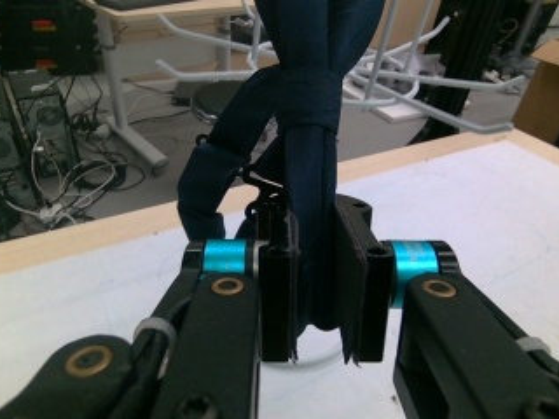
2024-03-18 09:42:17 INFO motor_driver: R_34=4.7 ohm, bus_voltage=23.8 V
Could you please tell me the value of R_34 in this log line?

The value of R_34 is 4.7 ohm.

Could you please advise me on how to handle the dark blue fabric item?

Hold the fabric gently and keep its loose parts from snagging on the rack or the gripper.

Would you say the dark blue strap at (315, 166) sits under 1.7 inches away from the camera?

no

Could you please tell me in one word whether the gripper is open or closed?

Open

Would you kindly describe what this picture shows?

A black robotic gripper with bright blue-green bands reaches around a piece of dark blue fabric near a white rack, above a white surface with a wooden edge, with cables and equipment in the background.

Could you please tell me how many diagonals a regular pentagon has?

A regular pentagon has five diagonals.

